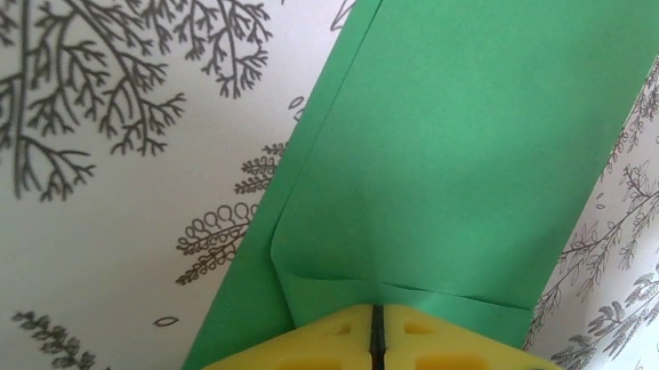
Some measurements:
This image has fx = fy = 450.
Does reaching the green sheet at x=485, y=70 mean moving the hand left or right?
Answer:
right
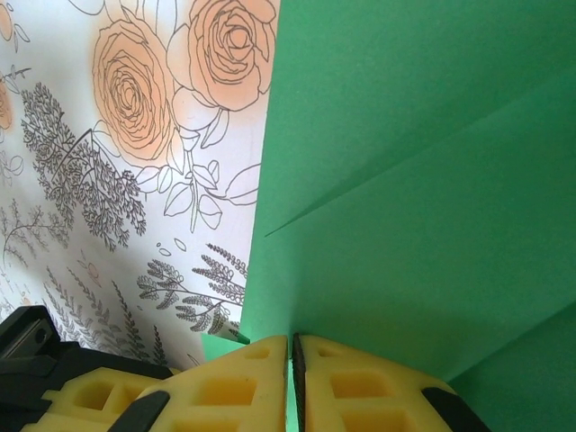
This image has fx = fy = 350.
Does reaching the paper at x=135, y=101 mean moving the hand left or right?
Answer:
left
